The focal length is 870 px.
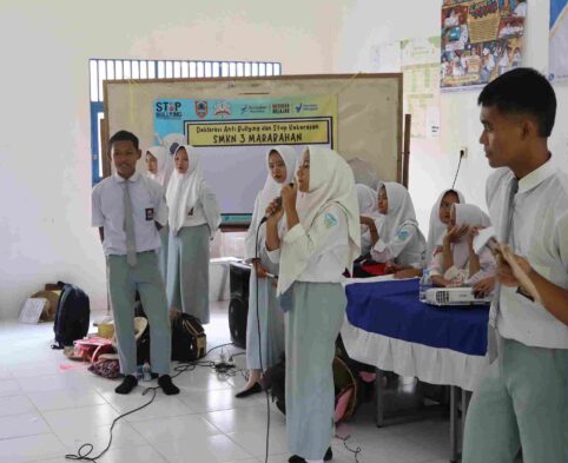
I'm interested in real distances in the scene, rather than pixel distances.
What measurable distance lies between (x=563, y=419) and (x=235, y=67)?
718 centimetres

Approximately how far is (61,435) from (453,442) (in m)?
2.05

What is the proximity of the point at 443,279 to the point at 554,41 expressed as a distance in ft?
8.72

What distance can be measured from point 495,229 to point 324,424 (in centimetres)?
177

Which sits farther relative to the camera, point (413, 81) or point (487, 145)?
point (413, 81)

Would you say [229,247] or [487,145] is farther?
[229,247]

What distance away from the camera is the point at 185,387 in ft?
18.4

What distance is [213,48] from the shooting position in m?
8.83

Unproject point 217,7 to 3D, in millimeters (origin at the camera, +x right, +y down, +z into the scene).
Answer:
(-671, -2252, 8802)

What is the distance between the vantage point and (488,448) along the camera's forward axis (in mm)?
2441

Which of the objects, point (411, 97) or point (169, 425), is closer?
point (169, 425)

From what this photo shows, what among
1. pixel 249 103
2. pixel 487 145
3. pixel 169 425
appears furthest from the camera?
pixel 249 103

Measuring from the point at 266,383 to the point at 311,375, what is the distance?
0.99 m

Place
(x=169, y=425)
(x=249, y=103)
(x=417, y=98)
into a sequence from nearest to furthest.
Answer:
(x=169, y=425) → (x=249, y=103) → (x=417, y=98)

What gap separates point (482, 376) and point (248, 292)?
4212mm

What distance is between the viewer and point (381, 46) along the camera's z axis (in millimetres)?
8370

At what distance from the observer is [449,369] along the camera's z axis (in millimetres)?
3929

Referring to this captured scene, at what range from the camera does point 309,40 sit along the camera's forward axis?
30.4ft

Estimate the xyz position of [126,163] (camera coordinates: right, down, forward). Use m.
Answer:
(-0.97, -0.42, 5.34)

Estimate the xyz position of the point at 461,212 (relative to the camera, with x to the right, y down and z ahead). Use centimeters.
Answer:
(97, -10, 478)

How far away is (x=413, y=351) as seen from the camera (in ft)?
13.5

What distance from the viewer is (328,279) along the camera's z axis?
389cm

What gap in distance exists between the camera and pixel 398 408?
507 centimetres
